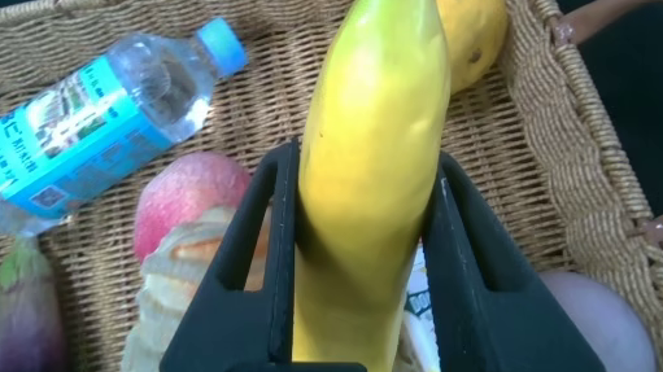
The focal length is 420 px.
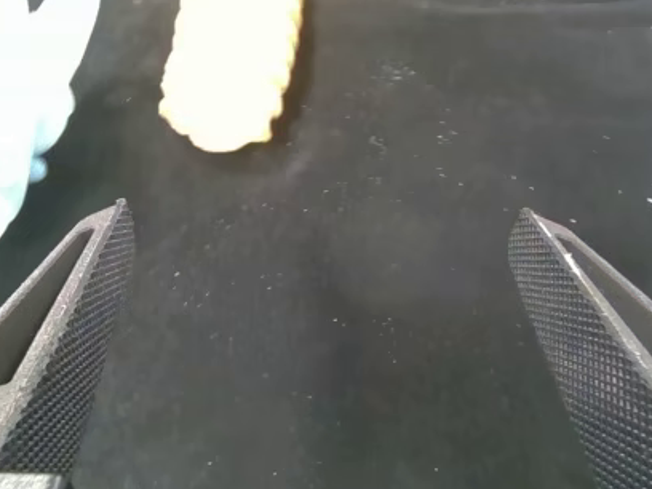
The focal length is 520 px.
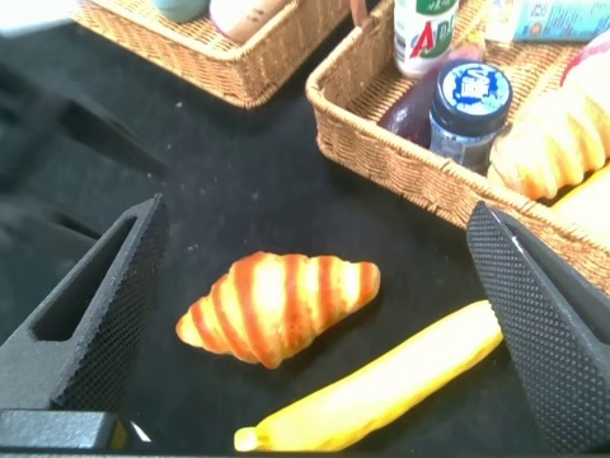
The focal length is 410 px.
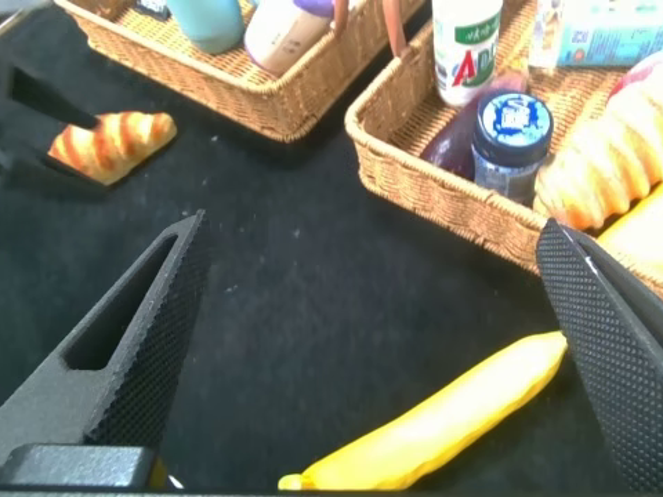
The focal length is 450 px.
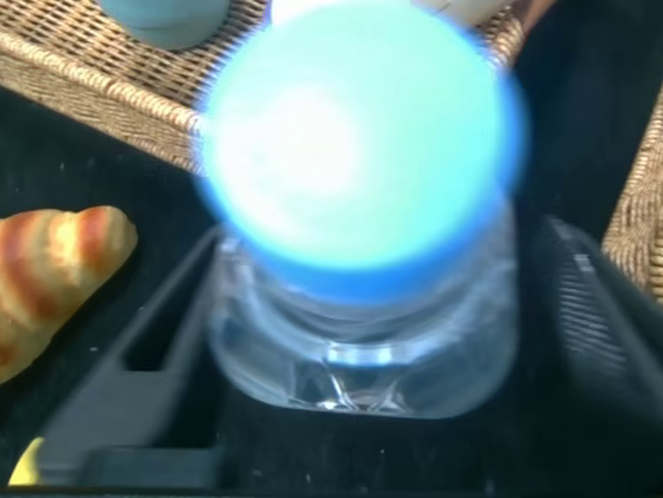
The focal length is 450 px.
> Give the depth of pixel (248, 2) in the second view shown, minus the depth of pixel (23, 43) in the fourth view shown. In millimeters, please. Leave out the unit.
-382
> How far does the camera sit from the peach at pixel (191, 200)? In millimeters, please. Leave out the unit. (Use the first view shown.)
196
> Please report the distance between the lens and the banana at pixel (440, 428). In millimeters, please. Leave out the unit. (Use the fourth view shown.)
265
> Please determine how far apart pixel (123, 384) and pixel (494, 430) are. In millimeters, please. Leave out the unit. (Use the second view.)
145
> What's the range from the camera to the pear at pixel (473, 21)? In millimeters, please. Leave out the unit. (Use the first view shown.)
223
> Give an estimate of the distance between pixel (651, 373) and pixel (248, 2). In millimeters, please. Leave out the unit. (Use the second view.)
260
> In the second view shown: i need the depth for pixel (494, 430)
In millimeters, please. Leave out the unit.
199
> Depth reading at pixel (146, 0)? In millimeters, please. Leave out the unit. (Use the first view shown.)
250
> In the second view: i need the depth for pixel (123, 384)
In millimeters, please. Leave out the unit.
203
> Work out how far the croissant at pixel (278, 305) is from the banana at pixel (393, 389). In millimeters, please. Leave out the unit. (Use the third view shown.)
90
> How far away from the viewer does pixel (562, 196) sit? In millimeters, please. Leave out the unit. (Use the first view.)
243
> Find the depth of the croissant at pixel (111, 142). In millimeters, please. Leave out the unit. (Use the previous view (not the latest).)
458
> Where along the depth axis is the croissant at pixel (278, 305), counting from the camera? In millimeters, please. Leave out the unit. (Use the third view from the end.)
281
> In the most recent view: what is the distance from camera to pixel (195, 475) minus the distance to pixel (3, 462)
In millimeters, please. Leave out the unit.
-146
